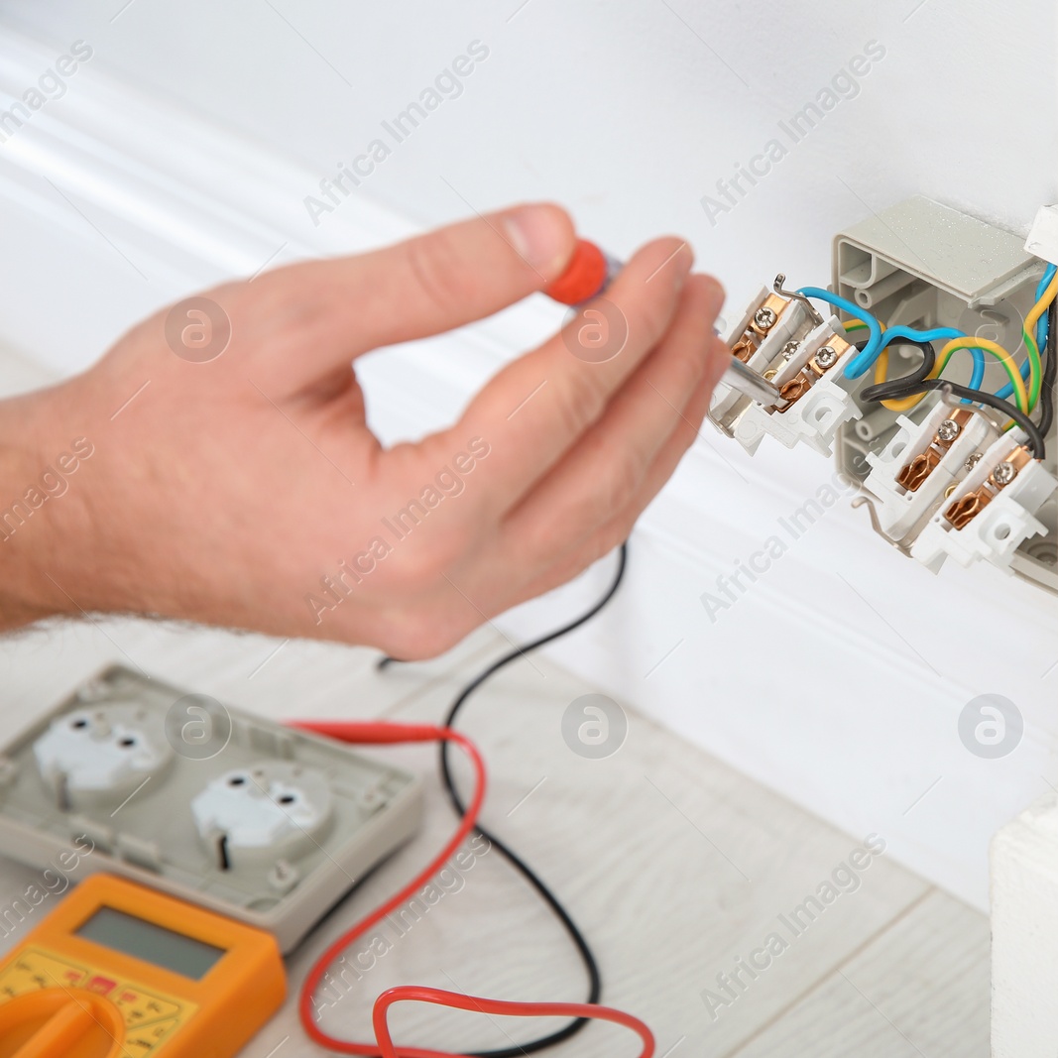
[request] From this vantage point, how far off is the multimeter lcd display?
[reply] 67.9 cm
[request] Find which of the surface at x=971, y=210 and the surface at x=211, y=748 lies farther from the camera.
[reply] the surface at x=211, y=748
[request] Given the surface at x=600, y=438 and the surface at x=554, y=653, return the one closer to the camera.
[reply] the surface at x=600, y=438
